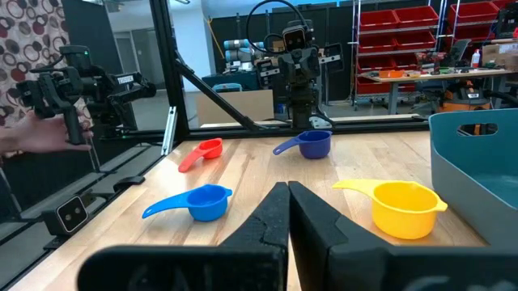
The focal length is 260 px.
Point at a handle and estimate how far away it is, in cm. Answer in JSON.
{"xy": [173, 202], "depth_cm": 40.3}
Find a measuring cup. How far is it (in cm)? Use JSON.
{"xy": [403, 221], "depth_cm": 31.6}
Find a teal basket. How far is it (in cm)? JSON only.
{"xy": [473, 158], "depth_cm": 43.4}
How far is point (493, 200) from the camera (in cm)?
27.4
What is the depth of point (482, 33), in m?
3.961
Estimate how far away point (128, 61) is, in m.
3.518
